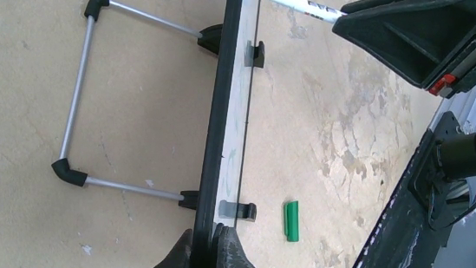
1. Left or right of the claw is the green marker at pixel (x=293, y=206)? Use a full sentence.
The green marker at pixel (x=293, y=206) is positioned to the gripper's right.
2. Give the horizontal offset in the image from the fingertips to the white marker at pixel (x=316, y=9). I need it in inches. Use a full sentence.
The lateral shift required before the jaws line up with the white marker at pixel (x=316, y=9) is 2.9 in right.
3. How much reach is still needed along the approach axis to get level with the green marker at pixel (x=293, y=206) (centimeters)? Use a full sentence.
The axial distance from the jaws to the green marker at pixel (x=293, y=206) is 15.3 cm.
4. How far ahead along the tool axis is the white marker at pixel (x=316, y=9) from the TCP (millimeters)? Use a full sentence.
Moving straight along its axis, the tool tip reaches the level of the white marker at pixel (x=316, y=9) after 201 mm.
